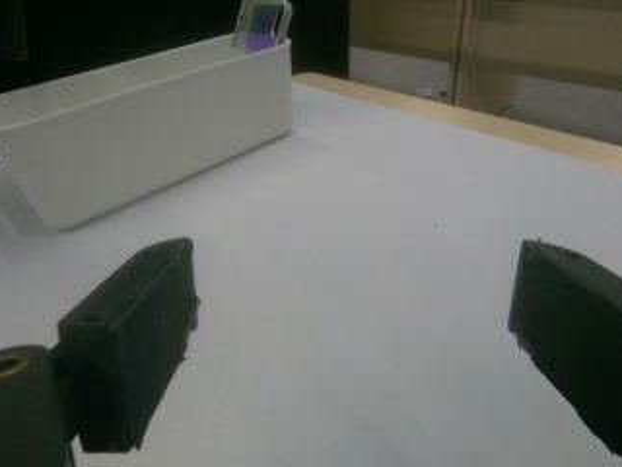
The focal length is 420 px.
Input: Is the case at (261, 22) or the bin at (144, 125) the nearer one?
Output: The bin.
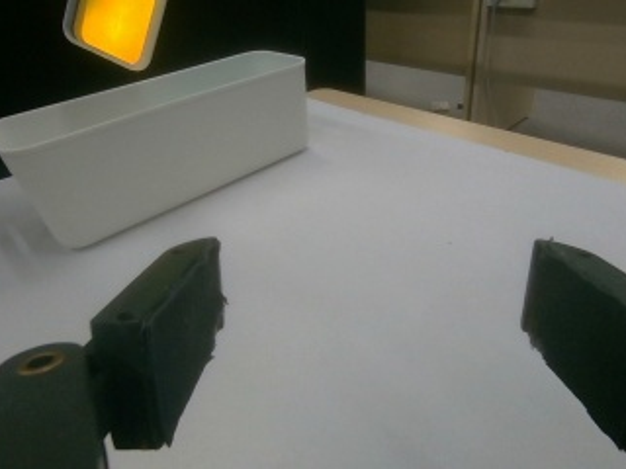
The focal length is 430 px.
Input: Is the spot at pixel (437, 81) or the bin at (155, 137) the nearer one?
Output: The bin at (155, 137).
